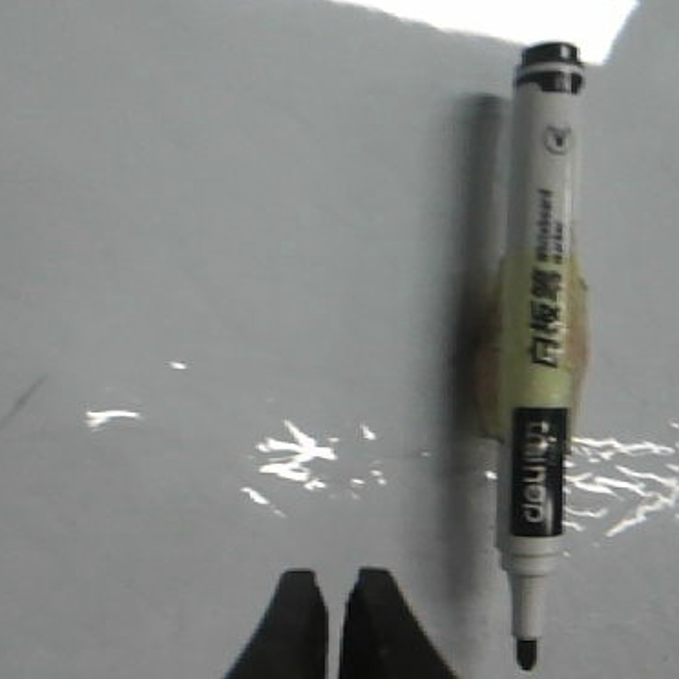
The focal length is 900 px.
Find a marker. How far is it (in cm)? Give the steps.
Pixel: (541, 287)
Opposite edges: (534, 663), (548, 45)
Size in pixels = √((548 − 534)² + (663 − 45)²) = 618 px
True size ≈ 13.8 cm
Distance from the camera = focal length × true size / size in pixels = 900 × 13.8 / 618 = 20.1 cm
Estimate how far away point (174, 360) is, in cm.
19.6
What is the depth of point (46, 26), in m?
0.18
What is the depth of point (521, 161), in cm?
20.0
